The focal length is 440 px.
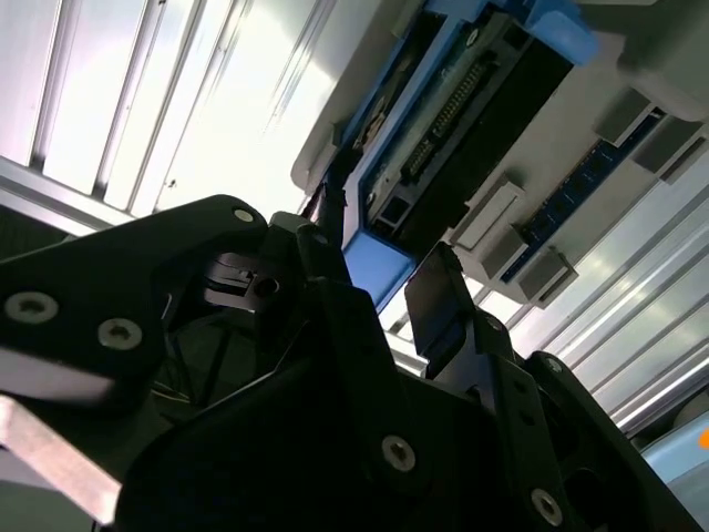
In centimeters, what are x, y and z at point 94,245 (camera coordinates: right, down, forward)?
(-4.7, -0.3, 7.9)

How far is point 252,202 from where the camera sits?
11.83 inches

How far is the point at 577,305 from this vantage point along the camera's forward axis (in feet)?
1.15

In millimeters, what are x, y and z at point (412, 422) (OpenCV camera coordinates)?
(10, 26, 72)

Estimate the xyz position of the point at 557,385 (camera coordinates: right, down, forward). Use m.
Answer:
(0.051, 0.031, 0.110)

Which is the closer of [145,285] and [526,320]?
[145,285]

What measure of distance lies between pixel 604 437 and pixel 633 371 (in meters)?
0.36

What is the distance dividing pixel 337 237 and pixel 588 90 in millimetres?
216

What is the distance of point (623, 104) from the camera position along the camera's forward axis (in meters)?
0.26

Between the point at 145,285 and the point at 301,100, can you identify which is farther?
the point at 301,100

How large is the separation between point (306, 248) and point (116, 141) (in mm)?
231

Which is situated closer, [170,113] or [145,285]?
[145,285]

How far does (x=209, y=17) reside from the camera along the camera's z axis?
9.50 inches

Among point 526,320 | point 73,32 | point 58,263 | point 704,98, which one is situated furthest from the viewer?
point 526,320

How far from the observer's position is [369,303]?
95mm

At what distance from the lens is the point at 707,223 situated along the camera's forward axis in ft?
1.02

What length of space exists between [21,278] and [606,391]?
0.46m

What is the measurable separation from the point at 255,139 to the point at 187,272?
20.5 centimetres

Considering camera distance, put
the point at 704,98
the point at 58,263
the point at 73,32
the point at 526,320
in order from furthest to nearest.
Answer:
the point at 526,320 → the point at 73,32 → the point at 704,98 → the point at 58,263

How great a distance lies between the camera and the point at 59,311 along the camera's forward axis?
0.06 m

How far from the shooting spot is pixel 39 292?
0.215 feet

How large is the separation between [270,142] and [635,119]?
213mm

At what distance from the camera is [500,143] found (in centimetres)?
12.2
